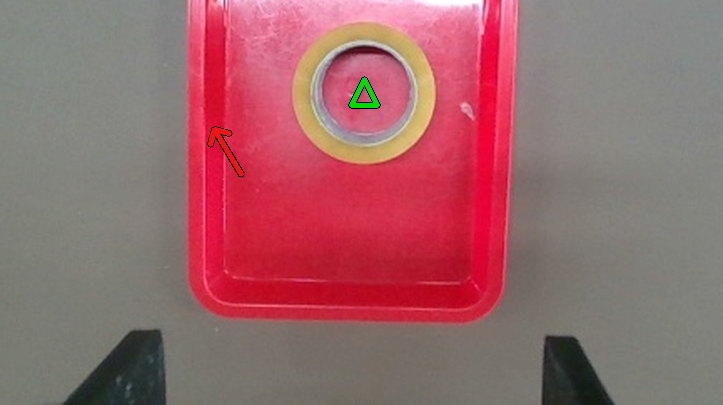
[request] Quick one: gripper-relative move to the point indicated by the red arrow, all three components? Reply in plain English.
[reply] 14.2 cm left, 0.5 cm up and 37.9 cm forward, relative to the hand.
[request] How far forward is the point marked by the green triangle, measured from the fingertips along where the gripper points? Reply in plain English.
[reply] Around 39.6 cm forward.
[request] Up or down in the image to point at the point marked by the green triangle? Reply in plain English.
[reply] Move the hand up.
